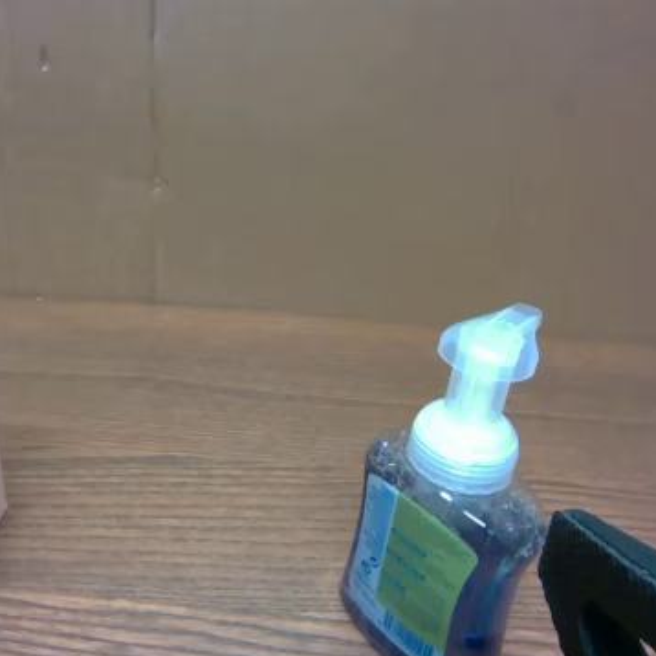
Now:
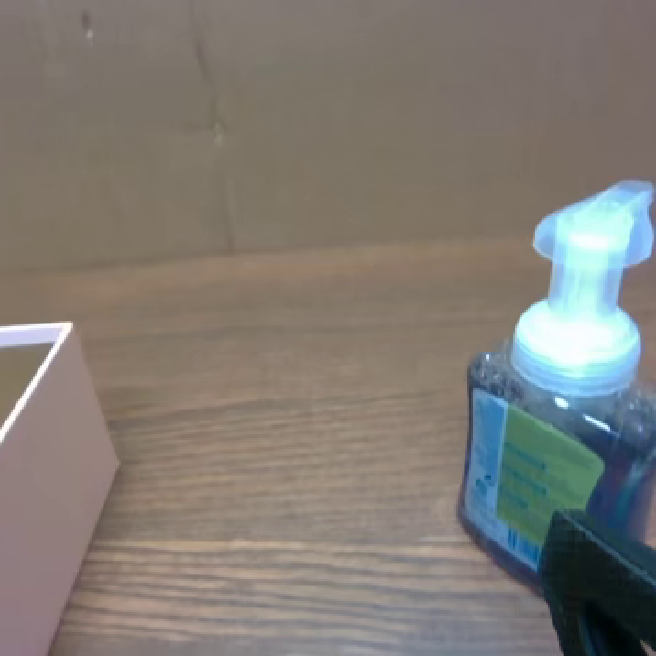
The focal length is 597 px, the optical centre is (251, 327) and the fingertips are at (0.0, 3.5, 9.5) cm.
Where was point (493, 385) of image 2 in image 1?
[388, 473]
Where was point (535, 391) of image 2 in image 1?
[425, 483]
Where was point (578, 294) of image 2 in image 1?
[471, 398]
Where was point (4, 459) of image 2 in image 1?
out of view
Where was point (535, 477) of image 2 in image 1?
[416, 564]
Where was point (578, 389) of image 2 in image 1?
[462, 486]
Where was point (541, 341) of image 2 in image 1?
[435, 438]
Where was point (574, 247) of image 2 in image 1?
[472, 357]
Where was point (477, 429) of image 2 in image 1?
[368, 512]
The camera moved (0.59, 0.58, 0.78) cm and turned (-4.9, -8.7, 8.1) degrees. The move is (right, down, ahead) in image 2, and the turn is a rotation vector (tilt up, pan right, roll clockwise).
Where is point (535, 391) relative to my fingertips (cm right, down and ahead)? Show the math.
Match in image 1: (425, 483)
Lens distortion: small
With the camera's turn undone = (425, 483) rotated by (4.9, 8.7, -8.1) degrees = (543, 404)
Disparity in y = 404 − 391 = 13 px
Pixels from centre = 404 − 327 = 77 px
Depth = (focal length × move down − pixels from centre × move ahead) / disparity = (597 × 0.58 − 77 × 0.78) / 13 = (346.26 − 60.06) / 13 = 286.2 / 13 = 22.0 cm
Right of the camera = (x − centre x) × depth / focal length = (535 − 251) × 22.0 / 597 = 10.5 cm
Down from the camera = (y − centre y) × depth / focal length = (391 − 327) × 22.0 / 597 = 2.4 cm
Offset = (right, down, depth) − fingertips = (10.5, 2.4, 22.0) − (0.0, 3.5, 9.5) = (10.5, -1.1, 12.5) cm
Would the fingertips close on that exact spot? no
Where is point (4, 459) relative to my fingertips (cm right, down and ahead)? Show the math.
Match in image 1: out of view, so can't triangulate
Estimated depth ≈ 24.1 cm
Right of the camera = (x − centre x) × depth / focal length = (4 − 251) × 24.1 / 597 = -10.0 cm
Down from the camera = (y − centre y) × depth / focal length = (459 − 327) × 24.1 / 597 = 5.3 cm
Offset = (right, down, depth) − fingertips = (-10.0, 5.3, 24.1) − (0.0, 3.5, 9.5) = (-10.0, 1.8, 14.6) cm
Would the fingertips close on that exact spot? no
